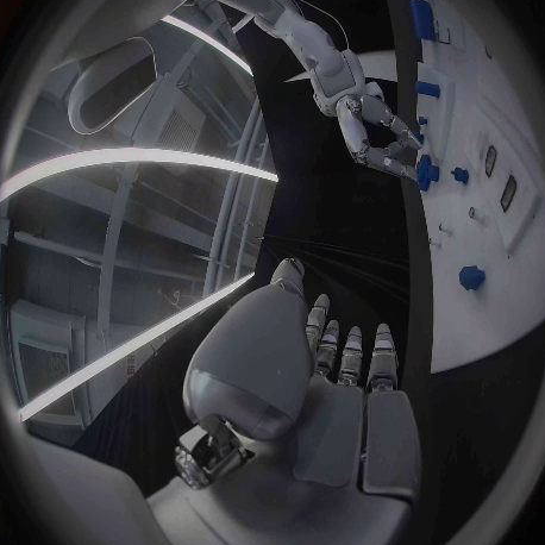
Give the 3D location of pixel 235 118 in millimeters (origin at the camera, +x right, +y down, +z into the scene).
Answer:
(-713, -2290, 2487)

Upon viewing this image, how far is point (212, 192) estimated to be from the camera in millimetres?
2233

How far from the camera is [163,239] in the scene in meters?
1.894

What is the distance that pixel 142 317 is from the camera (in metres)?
1.866

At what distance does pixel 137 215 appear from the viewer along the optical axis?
151.6 cm

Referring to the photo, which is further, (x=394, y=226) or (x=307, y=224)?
(x=307, y=224)

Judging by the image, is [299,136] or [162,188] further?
[162,188]

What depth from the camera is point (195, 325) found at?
1090mm

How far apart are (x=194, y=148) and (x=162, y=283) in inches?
66.45

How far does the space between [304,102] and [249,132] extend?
1.985m

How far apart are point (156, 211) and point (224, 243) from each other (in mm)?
984

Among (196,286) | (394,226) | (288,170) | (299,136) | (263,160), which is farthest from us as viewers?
(263,160)

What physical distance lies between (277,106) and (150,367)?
6.074 feet

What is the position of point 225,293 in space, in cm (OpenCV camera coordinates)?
(-53.0, 18.6, 179.1)

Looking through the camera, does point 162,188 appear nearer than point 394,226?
No

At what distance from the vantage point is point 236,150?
2.800 metres

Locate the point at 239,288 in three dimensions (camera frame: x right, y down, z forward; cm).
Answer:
(-32.2, 12.5, 158.5)

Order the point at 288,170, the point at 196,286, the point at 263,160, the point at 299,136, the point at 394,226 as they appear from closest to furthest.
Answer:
the point at 394,226, the point at 299,136, the point at 288,170, the point at 196,286, the point at 263,160

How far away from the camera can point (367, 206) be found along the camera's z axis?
3.612 feet

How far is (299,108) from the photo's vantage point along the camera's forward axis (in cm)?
112.0

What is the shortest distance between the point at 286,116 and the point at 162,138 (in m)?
1.761

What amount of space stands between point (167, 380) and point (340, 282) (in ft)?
3.745

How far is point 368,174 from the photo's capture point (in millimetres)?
1169
